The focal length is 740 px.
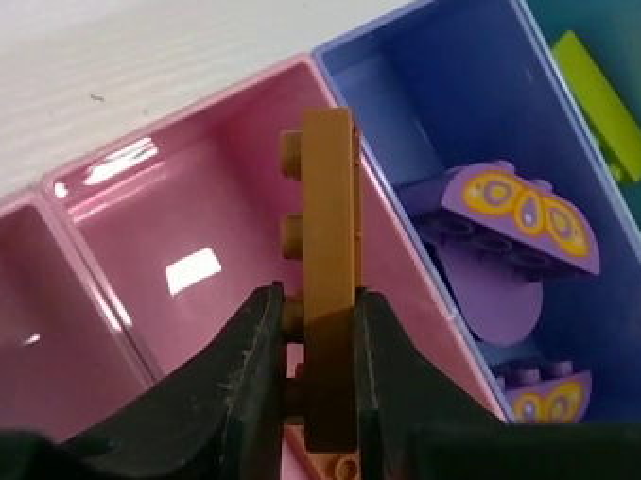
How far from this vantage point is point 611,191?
0.752 feet

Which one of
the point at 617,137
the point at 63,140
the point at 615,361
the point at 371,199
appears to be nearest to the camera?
the point at 371,199

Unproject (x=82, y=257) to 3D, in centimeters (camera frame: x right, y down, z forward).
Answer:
(-5.0, 0.4, 15.9)

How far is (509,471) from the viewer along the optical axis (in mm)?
33

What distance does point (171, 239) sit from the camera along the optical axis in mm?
236

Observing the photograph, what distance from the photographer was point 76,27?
0.235 m

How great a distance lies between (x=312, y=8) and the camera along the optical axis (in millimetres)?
272

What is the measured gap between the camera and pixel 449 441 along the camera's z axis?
1.33 inches

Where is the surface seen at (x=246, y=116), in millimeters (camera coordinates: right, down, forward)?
(-22, -37, 222)

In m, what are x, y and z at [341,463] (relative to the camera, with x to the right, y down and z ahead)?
(0.007, 0.072, 0.243)

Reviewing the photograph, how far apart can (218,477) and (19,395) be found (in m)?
0.160

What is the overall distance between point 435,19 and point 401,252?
94mm

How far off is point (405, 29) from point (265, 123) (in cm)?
6.7

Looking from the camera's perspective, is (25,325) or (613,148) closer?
(25,325)

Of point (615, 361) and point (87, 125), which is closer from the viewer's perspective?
point (87, 125)

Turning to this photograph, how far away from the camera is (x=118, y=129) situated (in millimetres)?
237

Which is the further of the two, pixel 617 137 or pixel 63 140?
pixel 617 137

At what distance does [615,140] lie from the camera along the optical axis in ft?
0.931

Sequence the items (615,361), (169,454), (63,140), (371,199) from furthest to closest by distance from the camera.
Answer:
(615,361) → (63,140) → (371,199) → (169,454)

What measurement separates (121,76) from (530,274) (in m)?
0.150

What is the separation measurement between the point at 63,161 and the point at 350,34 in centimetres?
9.8

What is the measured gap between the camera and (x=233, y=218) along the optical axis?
245mm

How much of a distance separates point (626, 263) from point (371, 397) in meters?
0.174
